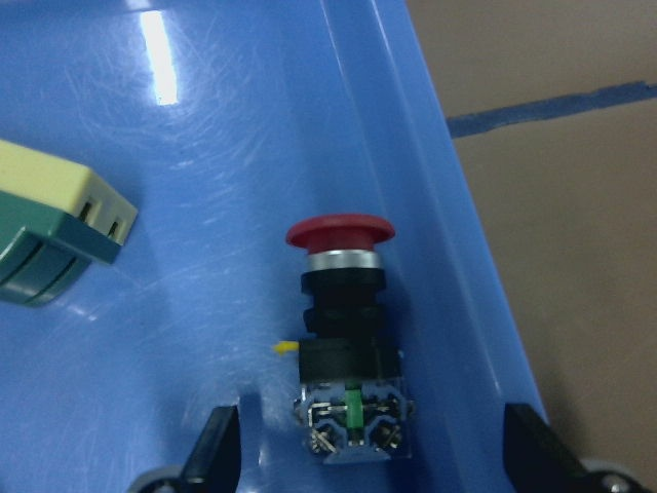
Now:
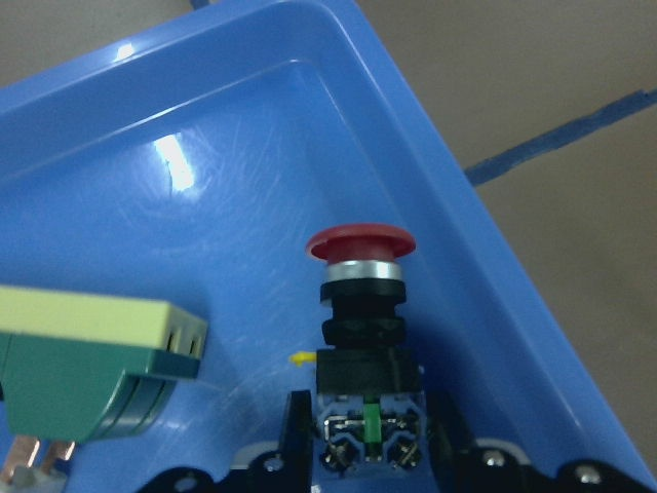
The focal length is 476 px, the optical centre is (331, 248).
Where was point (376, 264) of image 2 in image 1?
moved
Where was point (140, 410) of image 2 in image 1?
[40, 279]
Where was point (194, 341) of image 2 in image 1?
[117, 223]
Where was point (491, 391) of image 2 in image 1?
[417, 343]
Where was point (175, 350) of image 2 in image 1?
[89, 223]
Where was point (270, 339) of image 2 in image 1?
[201, 243]
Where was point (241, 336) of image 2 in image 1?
[171, 233]
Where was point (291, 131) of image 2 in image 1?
[274, 33]
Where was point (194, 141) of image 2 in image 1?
[167, 17]
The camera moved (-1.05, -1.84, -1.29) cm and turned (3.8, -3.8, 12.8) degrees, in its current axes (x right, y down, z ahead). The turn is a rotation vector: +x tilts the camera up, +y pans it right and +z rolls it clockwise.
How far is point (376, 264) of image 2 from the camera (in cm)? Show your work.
In image 1: it moved, so can't triangulate
Depth ~ 15.4 cm
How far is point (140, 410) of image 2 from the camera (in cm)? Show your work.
In image 1: (40, 279)
Lens distortion: small
Corrected for the turn = (40, 279) rotated by (-3.8, 3.8, -12.8) degrees = (96, 368)
Shift in x = 96 - 140 = -44 px
Pixels from centre = 96 - 331 = -235 px
Depth = (focal length * move right - pixels from centre * move ahead) / shift = (476 * (-1.05) - (-235) * (-1.29)) / (-44) = (-499.8 - 303.15) / (-44) = -802.95 / (-44) = 18.2 cm
